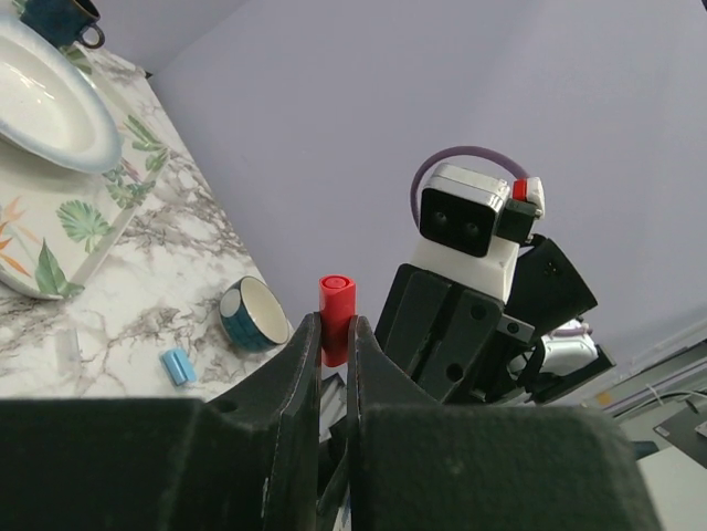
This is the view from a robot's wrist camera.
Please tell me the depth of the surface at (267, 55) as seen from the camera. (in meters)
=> Approx. 0.865 m
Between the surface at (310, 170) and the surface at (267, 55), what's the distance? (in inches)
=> Approx. 9.7 in
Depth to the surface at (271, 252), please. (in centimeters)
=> Approx. 89.5 cm
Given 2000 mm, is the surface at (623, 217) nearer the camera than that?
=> Yes
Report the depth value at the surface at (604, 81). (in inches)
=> Approx. 30.8 in
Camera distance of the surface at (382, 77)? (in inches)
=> Approx. 32.8 in
